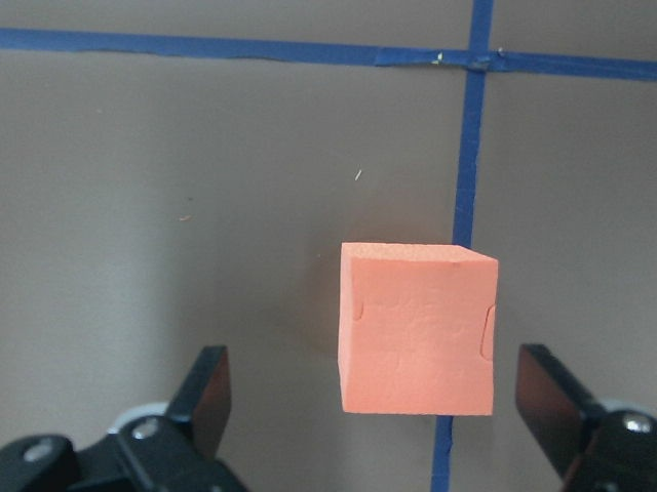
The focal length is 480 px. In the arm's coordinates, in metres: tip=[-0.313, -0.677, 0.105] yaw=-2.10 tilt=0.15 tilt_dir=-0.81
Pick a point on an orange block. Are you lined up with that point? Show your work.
Orange block: pixel (416, 301)
Where the gripper would land: (364, 337)
Error right in the picture ≈ 0.021 m
Error up in the picture ≈ 0.014 m
Picture right, in the arm's axes = (cos(yaw), sin(yaw)) = (cos(-2.10), sin(-2.10)) = (-0.505, -0.863)
Picture up, in the arm's axes = (-sin(yaw), cos(yaw)) = (0.863, -0.505)
Move = error right · picture right + error up · picture up = 0.021 · (-0.505, -0.863) + 0.014 · (0.863, -0.505) = (0.001, -0.025) m
Target = tip + move = (-0.313, -0.677) + (0.001, -0.025) = (-0.312, -0.702) m
Distance to move = √(0.001² + (-0.025)²) = 0.025 m
Lined up (within 0.02 m)? 0.025 ≥ 0.02, so no
